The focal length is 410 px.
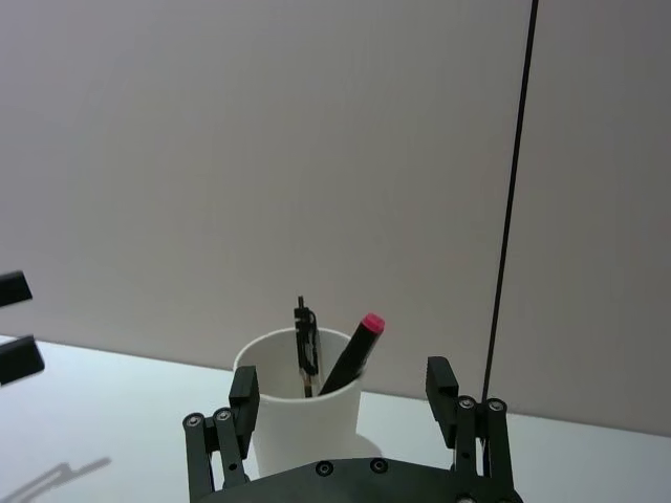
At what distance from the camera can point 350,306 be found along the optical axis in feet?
1.302

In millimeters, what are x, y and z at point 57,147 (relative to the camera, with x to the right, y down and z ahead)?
(-284, -108, 420)

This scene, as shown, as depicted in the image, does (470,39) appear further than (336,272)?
No

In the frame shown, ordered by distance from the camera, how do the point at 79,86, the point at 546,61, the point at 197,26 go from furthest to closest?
the point at 79,86 > the point at 197,26 > the point at 546,61

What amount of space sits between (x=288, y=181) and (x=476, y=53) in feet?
0.590

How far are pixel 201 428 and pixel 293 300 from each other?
270 millimetres

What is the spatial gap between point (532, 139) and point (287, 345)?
23.9 centimetres

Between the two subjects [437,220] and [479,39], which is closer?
[479,39]

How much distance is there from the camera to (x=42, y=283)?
493 mm

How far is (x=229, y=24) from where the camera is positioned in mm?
334

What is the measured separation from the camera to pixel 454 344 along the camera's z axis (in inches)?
15.08

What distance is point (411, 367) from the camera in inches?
15.88

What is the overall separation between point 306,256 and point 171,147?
6.44 inches

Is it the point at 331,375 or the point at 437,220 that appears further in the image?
the point at 437,220

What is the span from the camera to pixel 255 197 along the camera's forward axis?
38.3cm

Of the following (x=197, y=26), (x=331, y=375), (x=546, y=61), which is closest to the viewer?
(x=331, y=375)

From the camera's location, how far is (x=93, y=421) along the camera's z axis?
1.274ft

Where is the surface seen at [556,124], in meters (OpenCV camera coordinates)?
(0.163, -0.093, 0.299)

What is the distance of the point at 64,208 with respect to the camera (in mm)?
445

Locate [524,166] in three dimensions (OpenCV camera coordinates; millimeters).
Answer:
(147, -66, 314)

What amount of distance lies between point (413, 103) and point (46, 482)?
0.422 meters

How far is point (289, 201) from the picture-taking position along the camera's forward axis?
37.5 cm

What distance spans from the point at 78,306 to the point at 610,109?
0.566 m
